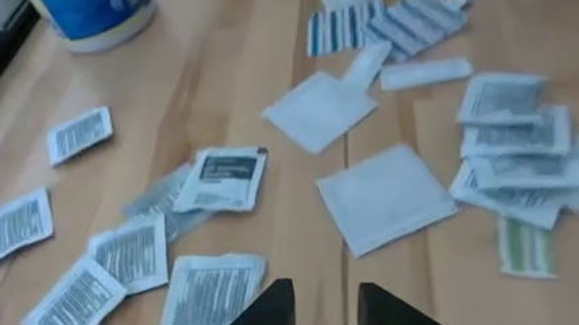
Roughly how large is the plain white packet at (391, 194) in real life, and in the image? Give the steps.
Physical size ≈ 6.4 cm
Opposite edges: (335, 220), (433, 176)
Size in the image = sqrt((433 - 335)^2 + (220 - 176)^2) = 107 px
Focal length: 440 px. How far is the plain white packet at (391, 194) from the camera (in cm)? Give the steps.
Depth = focal length * physical size / size in the image = 440 * 6.4 / 107 = 26.3 cm
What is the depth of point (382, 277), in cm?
22.8
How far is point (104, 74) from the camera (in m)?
0.403
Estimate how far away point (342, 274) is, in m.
0.234
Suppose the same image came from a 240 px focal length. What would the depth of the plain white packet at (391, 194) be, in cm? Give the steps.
Depth = focal length * physical size / size in the image = 240 * 6.4 / 107 = 14.4 cm
